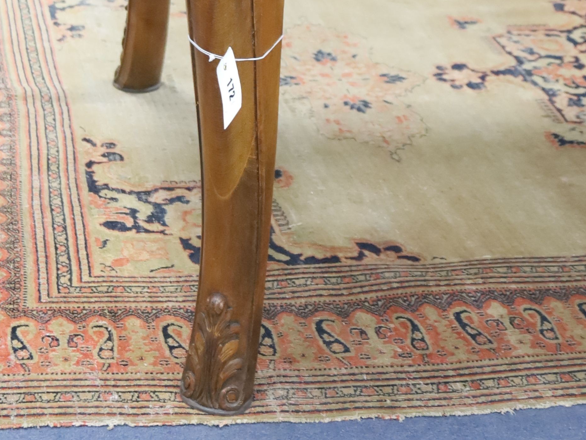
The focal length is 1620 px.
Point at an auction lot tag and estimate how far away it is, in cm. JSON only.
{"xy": [229, 86], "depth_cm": 151.6}
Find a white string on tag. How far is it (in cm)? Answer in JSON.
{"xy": [235, 59], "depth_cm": 150.9}
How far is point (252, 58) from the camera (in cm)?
151.1
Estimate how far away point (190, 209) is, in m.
1.921
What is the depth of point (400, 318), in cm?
174.1
